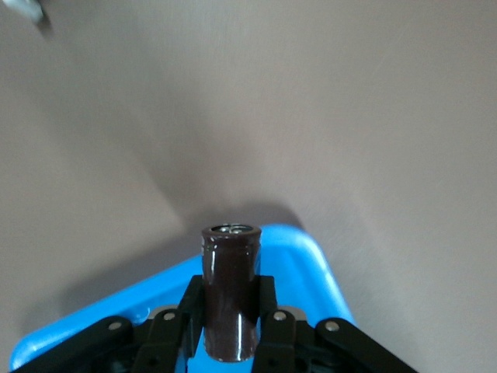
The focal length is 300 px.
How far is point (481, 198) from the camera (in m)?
0.233
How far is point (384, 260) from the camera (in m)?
0.244
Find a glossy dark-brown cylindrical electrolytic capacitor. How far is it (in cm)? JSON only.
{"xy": [230, 245], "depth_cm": 13.3}
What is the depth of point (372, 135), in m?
0.223
